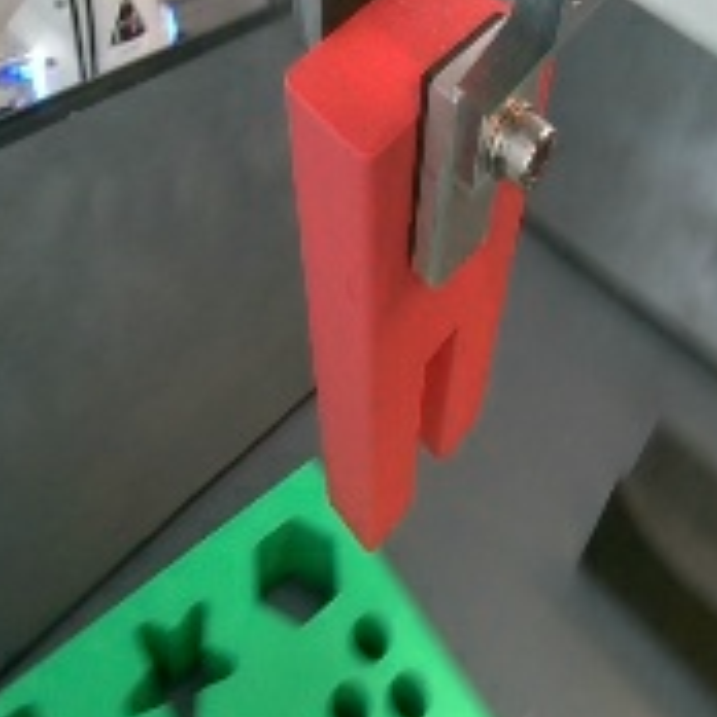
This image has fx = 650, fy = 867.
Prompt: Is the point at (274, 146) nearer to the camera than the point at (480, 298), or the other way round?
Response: point at (480, 298)

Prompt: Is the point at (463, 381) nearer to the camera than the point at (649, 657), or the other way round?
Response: point at (463, 381)

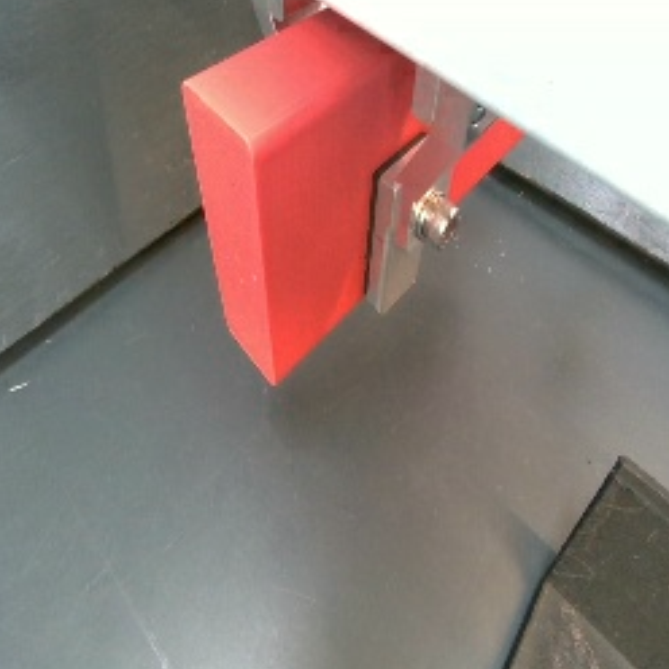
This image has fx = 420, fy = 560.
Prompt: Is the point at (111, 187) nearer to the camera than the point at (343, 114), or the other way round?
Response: point at (343, 114)

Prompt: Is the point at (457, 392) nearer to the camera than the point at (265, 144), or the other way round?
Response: point at (265, 144)

